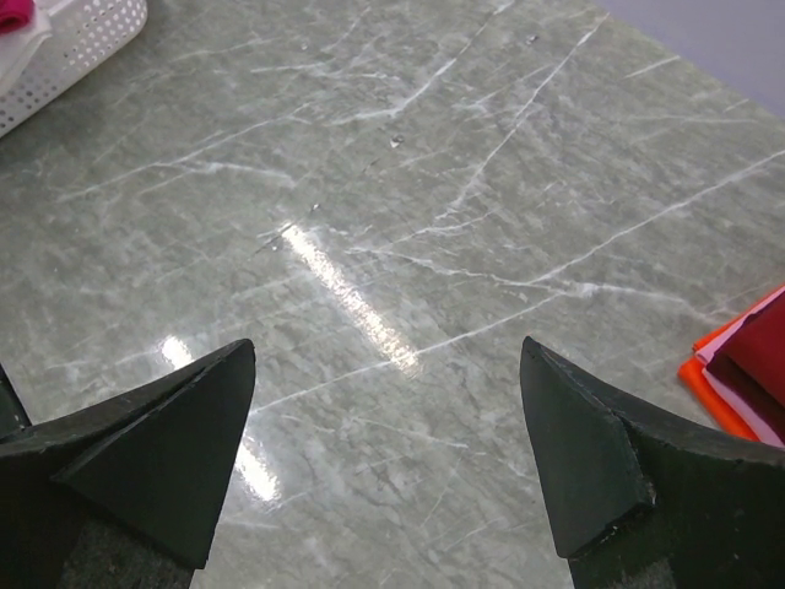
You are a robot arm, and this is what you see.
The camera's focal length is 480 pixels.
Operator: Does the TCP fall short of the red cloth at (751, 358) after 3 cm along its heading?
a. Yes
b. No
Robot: a
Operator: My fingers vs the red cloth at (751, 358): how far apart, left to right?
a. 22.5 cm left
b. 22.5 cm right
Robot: b
